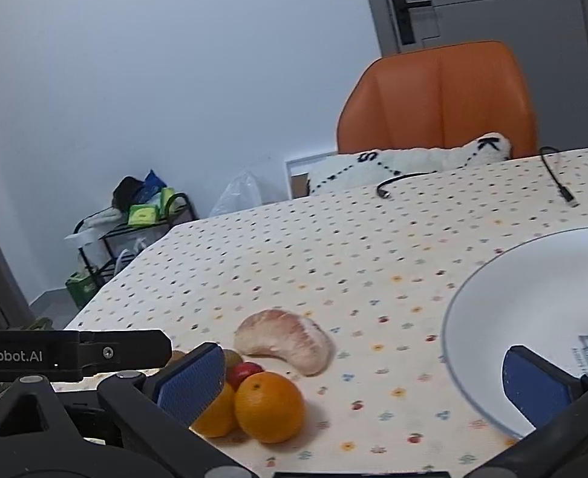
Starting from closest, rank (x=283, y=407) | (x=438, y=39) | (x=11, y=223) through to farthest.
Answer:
(x=283, y=407)
(x=438, y=39)
(x=11, y=223)

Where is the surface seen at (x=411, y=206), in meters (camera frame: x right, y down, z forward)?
(0.134, -0.038, 0.509)

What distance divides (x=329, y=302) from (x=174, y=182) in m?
1.83

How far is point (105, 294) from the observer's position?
1.759 ft

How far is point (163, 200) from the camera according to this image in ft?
6.38

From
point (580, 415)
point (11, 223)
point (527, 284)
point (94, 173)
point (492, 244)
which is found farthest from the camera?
point (11, 223)

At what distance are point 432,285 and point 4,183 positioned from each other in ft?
9.13

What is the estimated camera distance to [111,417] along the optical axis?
0.08m

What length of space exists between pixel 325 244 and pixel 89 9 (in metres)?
2.00

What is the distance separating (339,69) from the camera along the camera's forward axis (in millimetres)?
1692

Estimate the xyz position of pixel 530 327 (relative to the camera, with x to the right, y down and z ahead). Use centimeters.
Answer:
(14.6, 5.6, 25.0)

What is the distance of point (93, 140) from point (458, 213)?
206.4cm

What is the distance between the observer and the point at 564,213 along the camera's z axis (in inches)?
14.92

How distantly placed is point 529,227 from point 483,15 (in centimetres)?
144.5

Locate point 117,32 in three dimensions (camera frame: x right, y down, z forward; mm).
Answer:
(-843, -935, 1820)

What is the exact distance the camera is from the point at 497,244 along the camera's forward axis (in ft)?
1.21

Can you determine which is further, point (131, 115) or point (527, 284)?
point (131, 115)

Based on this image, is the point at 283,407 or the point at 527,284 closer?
the point at 283,407

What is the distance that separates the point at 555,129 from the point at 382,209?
1454 mm

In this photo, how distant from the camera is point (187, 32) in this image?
5.763ft

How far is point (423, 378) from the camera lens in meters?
0.26

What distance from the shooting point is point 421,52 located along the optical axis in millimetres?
984

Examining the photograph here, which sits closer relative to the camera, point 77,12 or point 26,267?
point 77,12
